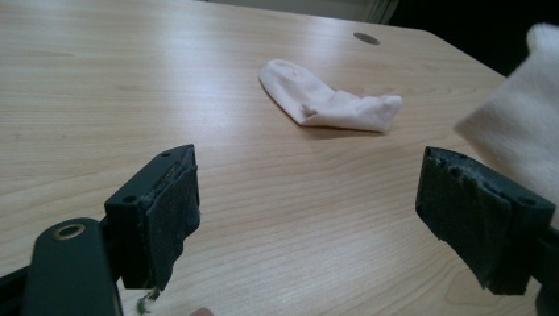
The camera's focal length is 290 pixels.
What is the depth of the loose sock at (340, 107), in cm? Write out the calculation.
Physical size ≈ 13.2 cm
Endpoints: (260, 82), (390, 123)
Apparent size = sqrt((390 - 260)^2 + (123 - 82)^2) = 136 px
Distance = focal length * physical size / apparent size = 290 * 13.2 / 136 = 28.1 cm
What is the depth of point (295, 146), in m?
0.231
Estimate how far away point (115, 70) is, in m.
0.247
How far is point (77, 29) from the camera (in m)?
0.279
